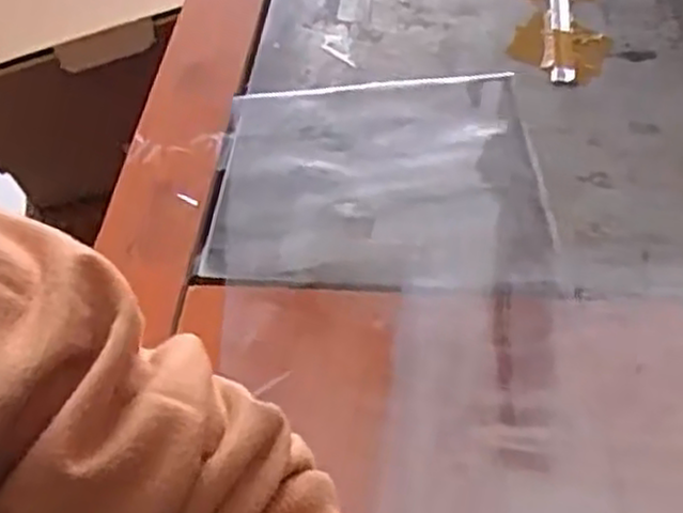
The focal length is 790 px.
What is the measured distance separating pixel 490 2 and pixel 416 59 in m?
0.06

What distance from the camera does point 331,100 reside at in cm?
40.6

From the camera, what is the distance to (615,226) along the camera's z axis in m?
0.35

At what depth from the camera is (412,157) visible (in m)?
0.38

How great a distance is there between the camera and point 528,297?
12.99 inches

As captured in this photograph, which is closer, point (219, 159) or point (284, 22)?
point (219, 159)

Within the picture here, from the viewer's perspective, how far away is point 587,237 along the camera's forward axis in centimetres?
34.6

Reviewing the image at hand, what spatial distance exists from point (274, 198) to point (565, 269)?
13.6 centimetres

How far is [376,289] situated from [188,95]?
0.16 metres

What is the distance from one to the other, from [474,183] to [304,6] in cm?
16.1

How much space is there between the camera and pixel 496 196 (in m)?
0.36

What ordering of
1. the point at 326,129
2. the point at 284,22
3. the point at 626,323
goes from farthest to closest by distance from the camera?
the point at 284,22 > the point at 326,129 > the point at 626,323

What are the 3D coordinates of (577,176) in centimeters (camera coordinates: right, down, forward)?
(11.0, -3.7, 36.2)

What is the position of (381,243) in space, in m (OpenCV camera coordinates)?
(0.018, -0.006, 0.351)

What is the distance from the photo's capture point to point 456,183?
366mm

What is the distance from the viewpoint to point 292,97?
0.41m

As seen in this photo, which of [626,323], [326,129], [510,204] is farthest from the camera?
[326,129]

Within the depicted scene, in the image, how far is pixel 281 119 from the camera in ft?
1.31

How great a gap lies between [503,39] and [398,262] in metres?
0.16

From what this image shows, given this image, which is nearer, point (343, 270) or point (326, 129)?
point (343, 270)

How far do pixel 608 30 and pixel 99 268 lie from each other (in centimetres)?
31.3

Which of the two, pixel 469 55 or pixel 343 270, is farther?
pixel 469 55

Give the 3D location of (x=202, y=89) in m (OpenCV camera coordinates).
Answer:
(-0.074, -0.090, 0.423)
